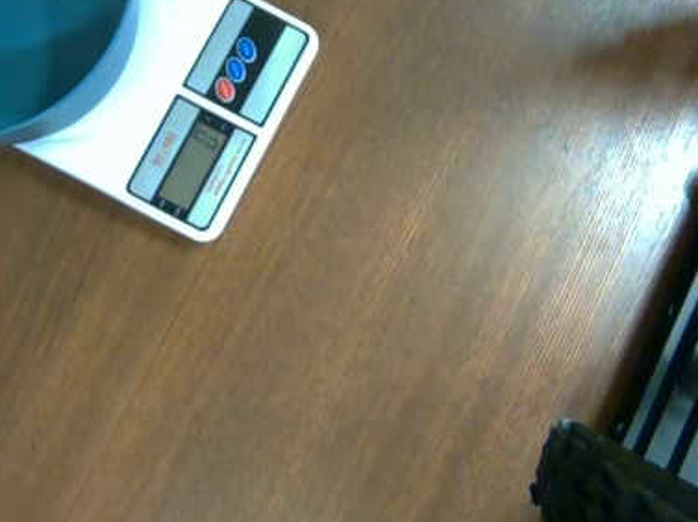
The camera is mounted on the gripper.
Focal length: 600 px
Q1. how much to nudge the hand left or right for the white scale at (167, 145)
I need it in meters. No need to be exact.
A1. Left 0.06 m.

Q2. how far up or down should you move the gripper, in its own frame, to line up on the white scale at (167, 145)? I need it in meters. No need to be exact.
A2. Down 0.04 m.

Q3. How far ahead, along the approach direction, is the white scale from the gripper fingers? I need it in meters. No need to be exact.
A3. 0.28 m.

